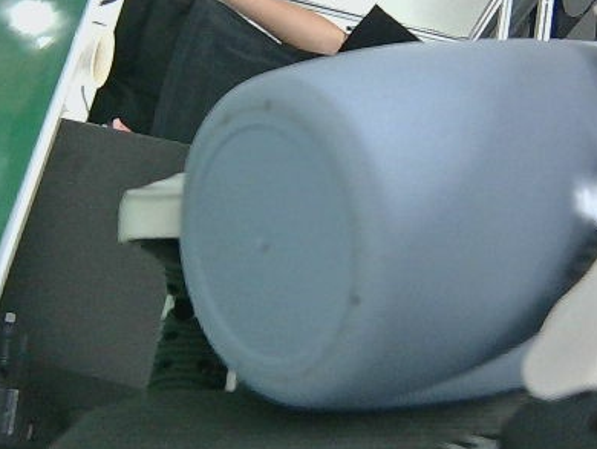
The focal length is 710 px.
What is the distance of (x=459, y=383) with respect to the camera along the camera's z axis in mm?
103

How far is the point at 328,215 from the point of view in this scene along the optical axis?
93 millimetres

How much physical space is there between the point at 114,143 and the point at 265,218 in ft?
1.758

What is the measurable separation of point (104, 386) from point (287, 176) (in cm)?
56.9

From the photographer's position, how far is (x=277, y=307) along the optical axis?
0.101 m

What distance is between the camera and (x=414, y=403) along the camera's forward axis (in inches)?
4.02

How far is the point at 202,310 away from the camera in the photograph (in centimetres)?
11.3

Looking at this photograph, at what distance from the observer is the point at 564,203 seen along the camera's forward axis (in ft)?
0.337

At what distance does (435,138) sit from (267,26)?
1441 millimetres

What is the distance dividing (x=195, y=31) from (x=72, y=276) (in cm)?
83.1

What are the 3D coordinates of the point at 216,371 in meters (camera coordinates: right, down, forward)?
(-0.016, 0.029, 0.143)

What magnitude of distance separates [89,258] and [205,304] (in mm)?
532

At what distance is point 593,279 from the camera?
85 mm

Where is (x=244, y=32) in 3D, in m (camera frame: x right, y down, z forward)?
(-0.109, -0.383, 1.407)

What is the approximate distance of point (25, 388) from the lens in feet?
2.081

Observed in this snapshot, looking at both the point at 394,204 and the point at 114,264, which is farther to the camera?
the point at 114,264

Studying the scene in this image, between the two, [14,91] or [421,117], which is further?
[14,91]

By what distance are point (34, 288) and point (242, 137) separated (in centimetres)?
57.3

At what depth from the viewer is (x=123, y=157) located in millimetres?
608

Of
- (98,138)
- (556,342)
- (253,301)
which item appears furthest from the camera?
(98,138)

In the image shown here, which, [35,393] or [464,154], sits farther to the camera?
[35,393]

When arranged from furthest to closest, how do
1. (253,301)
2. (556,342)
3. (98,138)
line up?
(98,138), (253,301), (556,342)

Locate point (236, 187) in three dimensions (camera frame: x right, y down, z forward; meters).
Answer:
(-0.009, -0.005, 0.105)
